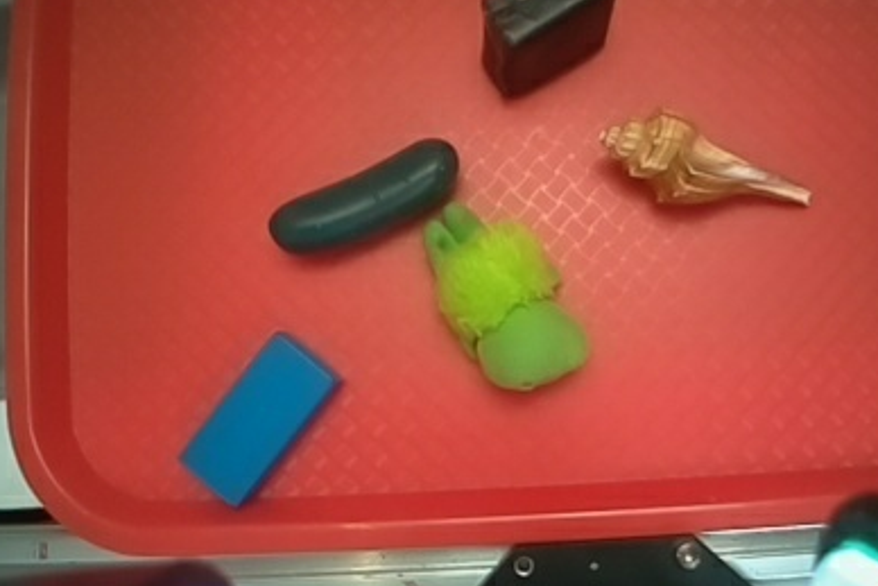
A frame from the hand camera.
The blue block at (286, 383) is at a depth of 11 inches.
